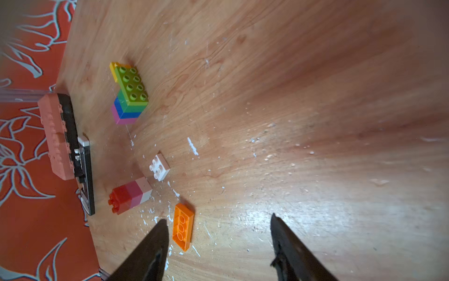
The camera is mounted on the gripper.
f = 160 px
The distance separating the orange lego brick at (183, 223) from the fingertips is 16.9 cm.
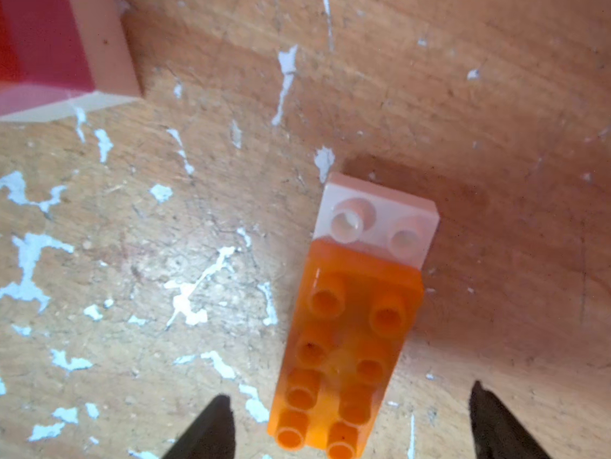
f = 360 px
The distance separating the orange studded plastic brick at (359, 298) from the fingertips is 2.9 cm.
